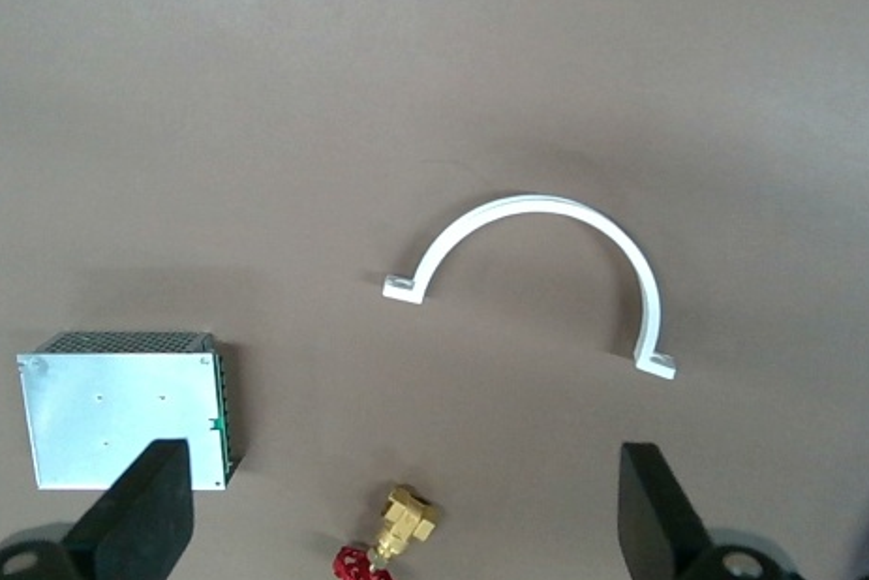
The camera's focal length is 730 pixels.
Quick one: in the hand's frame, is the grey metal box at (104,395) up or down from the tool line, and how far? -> down by 88 mm
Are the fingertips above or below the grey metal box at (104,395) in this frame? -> below
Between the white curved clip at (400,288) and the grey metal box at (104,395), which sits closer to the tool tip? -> white curved clip
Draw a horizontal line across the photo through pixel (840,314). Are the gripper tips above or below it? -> below
